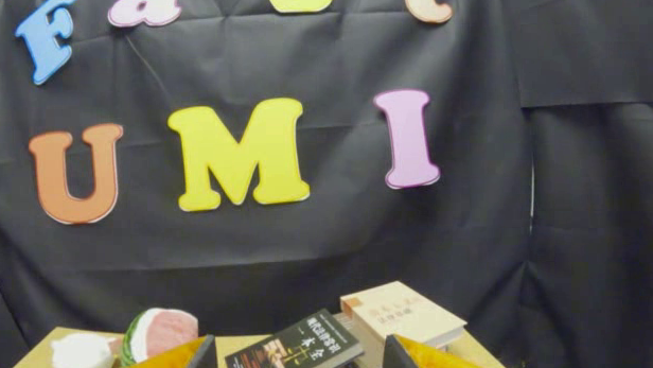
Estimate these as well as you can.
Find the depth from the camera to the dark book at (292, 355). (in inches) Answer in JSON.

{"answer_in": 22.7}

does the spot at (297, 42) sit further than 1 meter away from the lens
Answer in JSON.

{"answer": false}

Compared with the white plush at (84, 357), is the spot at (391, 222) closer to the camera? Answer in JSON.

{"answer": false}

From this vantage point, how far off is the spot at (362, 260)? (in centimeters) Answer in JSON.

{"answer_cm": 92.1}

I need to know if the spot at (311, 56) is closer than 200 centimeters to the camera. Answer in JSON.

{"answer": true}

